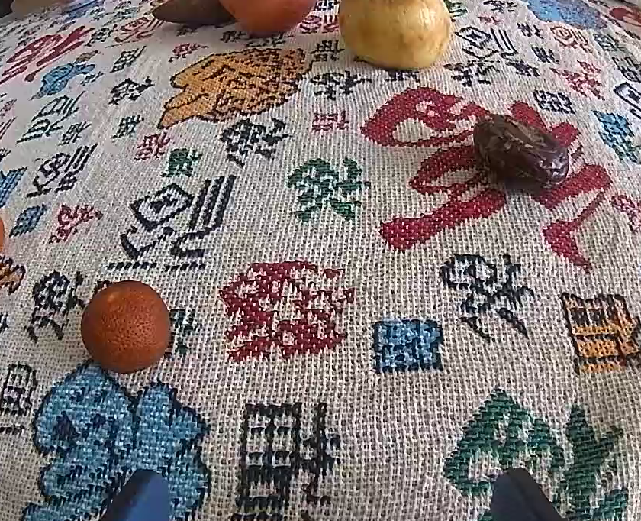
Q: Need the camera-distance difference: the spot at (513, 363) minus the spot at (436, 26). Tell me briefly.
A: That's about -3.7 inches.
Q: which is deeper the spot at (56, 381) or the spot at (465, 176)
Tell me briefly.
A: The spot at (465, 176).
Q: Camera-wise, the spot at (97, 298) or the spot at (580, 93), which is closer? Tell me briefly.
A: I'd say the spot at (97, 298).
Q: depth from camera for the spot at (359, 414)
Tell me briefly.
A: The spot at (359, 414) sits about 5.5 inches away.
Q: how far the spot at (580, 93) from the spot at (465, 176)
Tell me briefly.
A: It's about 4.9 inches.
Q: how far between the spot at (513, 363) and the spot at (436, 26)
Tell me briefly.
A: About 7.6 inches, straight-line.
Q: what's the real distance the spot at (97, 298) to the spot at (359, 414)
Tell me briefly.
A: Roughly 3.8 inches.
